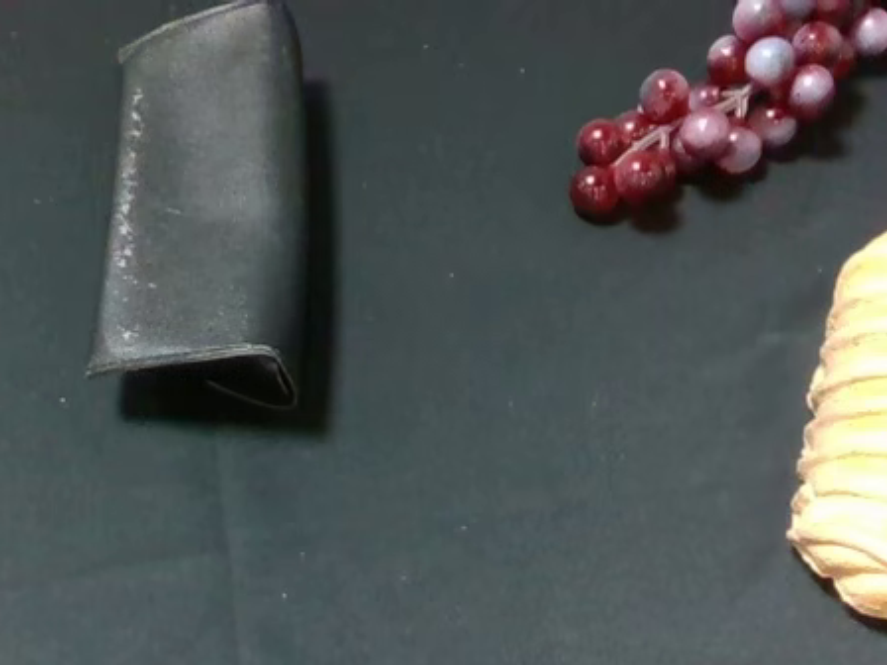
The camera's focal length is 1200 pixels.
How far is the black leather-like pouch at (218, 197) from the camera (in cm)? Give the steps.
Actual size ≈ 7.0 cm
Edges: (115, 187), (304, 206)
Size in the image = √((304 - 115)² + (206 - 187)²) = 190 px
Distance from the camera = focal length × actual size / size in the image = 1200 × 7.0 / 190 = 44.2 cm
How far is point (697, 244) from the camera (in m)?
0.458
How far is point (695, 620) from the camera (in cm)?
37.7
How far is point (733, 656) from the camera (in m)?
0.371
